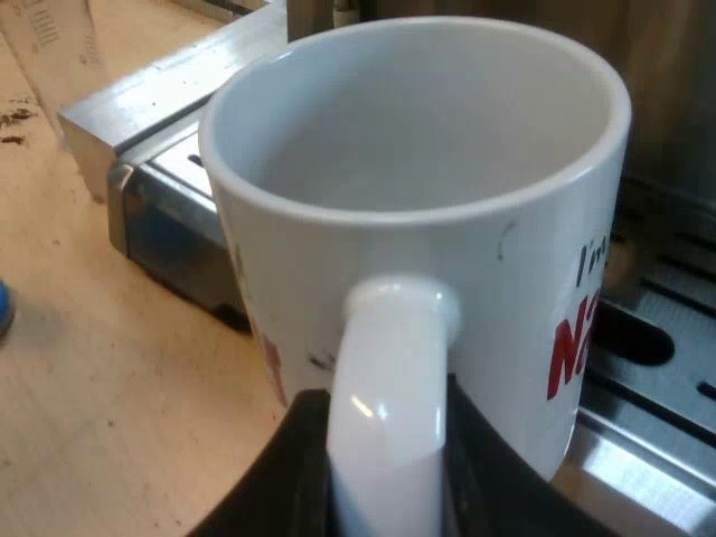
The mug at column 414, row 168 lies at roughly 18.1 cm from the camera.
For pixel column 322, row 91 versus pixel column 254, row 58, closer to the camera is pixel column 322, row 91.
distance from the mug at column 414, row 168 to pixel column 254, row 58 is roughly 23.1 cm
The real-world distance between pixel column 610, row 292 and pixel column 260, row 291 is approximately 15.0 cm.
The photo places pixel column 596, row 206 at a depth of 11.9 cm.
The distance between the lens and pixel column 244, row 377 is 29.0 cm.
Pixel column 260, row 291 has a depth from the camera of 13.1 cm.
